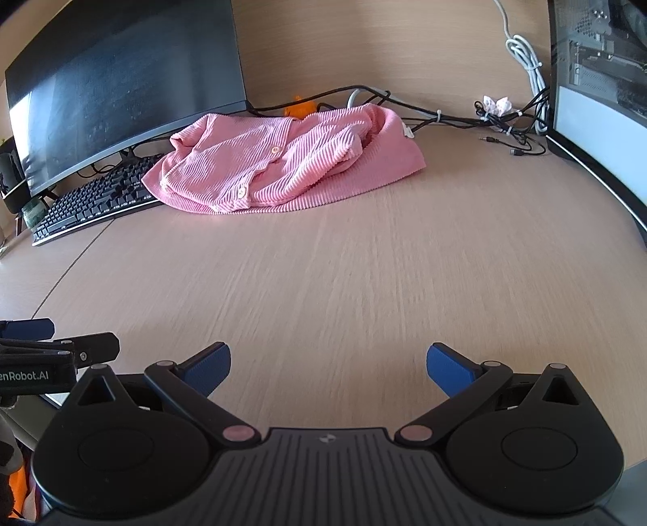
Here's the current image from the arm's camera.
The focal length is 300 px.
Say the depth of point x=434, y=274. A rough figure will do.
Looks like 23cm.
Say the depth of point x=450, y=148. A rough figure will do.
Looks like 40cm.
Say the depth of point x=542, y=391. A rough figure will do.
Looks like 6cm.
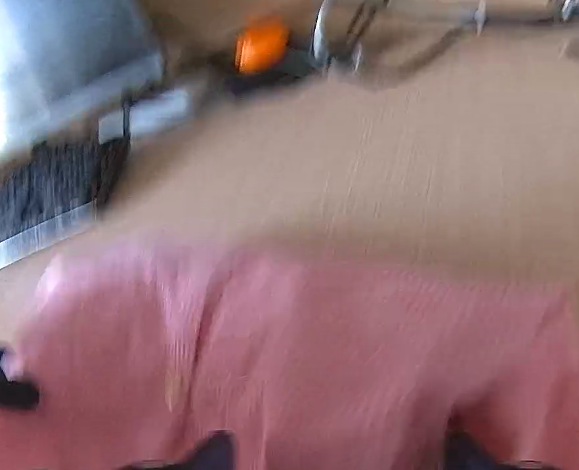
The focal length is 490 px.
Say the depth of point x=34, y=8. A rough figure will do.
Looks like 47cm.
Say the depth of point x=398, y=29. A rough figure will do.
Looks like 51cm.
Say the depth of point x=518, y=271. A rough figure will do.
Looks like 23cm.
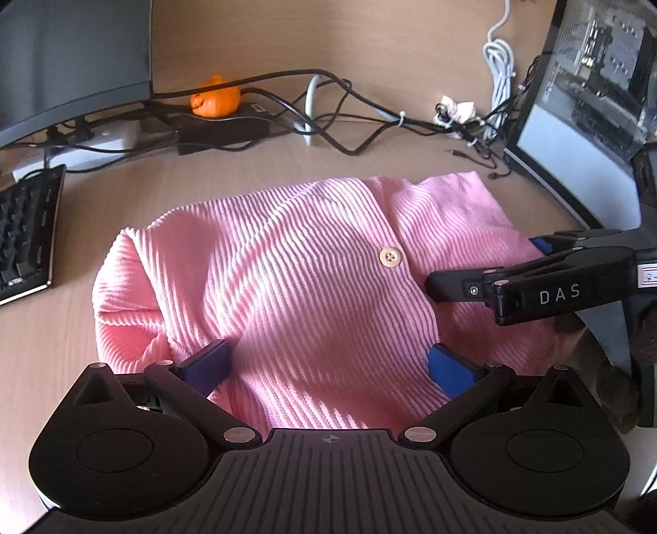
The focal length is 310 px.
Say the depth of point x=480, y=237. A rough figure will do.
Looks like 19cm.
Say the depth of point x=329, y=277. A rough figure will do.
Looks like 15cm.
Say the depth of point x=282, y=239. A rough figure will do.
Looks like 16cm.
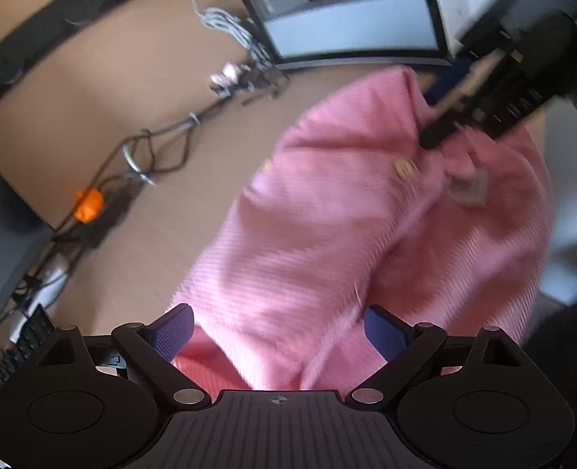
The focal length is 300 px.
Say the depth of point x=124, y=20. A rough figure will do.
Looks like 37cm.
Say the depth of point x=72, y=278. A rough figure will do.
Looks like 39cm.
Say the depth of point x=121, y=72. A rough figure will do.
Looks like 41cm.
